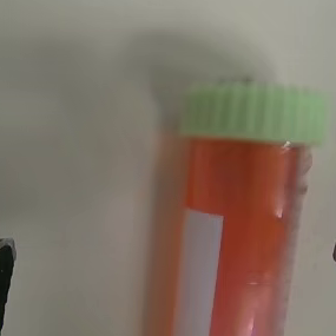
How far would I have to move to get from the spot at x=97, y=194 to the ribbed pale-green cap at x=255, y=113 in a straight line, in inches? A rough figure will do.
2
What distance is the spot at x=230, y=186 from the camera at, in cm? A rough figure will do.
12
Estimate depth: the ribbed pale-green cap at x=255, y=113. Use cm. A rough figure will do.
11
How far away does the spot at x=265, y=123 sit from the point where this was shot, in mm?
112
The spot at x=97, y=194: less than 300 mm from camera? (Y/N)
Y.
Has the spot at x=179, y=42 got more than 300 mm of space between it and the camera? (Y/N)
N.
